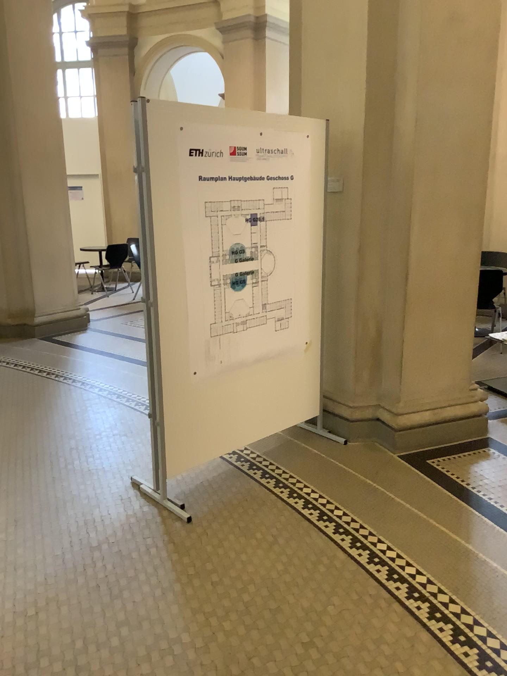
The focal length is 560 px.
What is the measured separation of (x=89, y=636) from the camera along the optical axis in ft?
6.59

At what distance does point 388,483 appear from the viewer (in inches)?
119

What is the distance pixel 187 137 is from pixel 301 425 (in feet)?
6.30

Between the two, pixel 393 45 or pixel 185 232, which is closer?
pixel 185 232

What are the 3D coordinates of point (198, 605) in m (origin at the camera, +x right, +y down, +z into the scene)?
(-0.22, 1.04, 2.16)

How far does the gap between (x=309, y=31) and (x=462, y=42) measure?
0.91 metres

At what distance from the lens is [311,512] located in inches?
109

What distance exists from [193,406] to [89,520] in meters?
0.74

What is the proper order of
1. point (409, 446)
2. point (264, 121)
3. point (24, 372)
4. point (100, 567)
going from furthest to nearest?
point (24, 372), point (409, 446), point (264, 121), point (100, 567)

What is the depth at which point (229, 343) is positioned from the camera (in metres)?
2.99

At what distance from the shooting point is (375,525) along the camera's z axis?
2.65 m

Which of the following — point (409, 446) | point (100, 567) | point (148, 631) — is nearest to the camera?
point (148, 631)

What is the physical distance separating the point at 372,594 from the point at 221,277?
160 cm

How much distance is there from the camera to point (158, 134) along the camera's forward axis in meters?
2.49

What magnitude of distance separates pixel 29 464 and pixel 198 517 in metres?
1.22

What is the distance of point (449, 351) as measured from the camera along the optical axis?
3.52 metres

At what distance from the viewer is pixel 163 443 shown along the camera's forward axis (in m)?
2.79

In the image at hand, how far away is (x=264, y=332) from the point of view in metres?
3.17

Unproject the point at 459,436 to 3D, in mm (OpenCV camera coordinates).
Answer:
(1289, 627, 3527)

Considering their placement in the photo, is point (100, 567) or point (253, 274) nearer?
point (100, 567)

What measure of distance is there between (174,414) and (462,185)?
2.11m

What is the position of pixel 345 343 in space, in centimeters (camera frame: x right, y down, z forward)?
(58, 5, 358)
